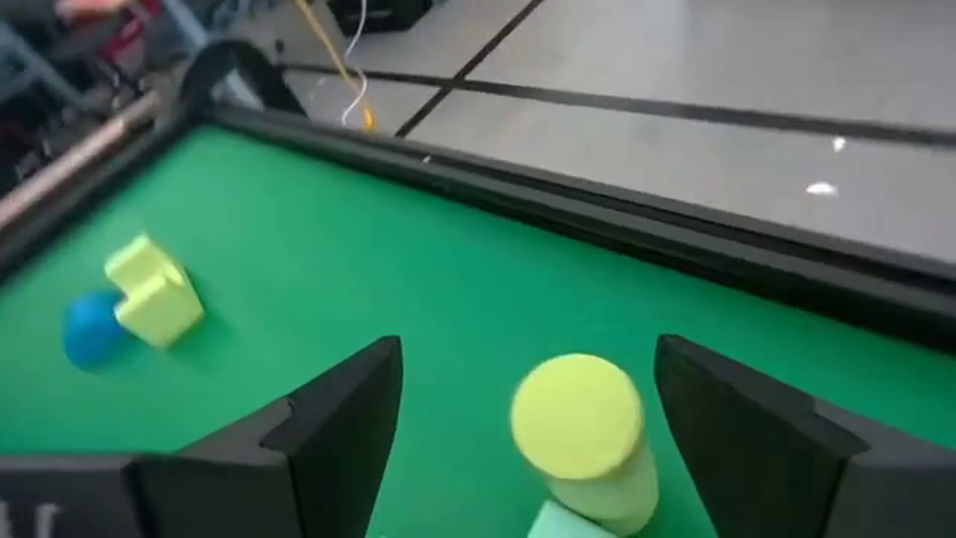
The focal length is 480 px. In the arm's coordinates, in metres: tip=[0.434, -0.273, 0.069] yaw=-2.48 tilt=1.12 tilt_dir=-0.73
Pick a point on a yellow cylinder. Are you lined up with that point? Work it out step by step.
Yellow cylinder: pixel (577, 426)
Spot straight below the gripper: (541, 381)
Gap right in the picture ≈ 0.008 m
Gap up in the picture ≈ -0.013 m
Picture right, in the arm's axes = (cos(yaw), sin(yaw)) = (cos(-2.48), sin(-2.48)) = (-0.789, -0.614)
Picture up, in the arm's axes = (-sin(yaw), cos(yaw)) = (0.614, -0.789)
Move = gap right × picture right + gap up × picture up = 0.008 × (-0.789, -0.614) + (-0.013) × (0.614, -0.789) = (-0.014, 0.005) m
New position = tip + move = (0.434, -0.273) + (-0.014, 0.005) = (0.420, -0.268) m
Length of the move = √((-0.014)² + 0.005²) = 0.015 m
Lined up (within 0.02 m)? 0.015 < 0.02, so yes
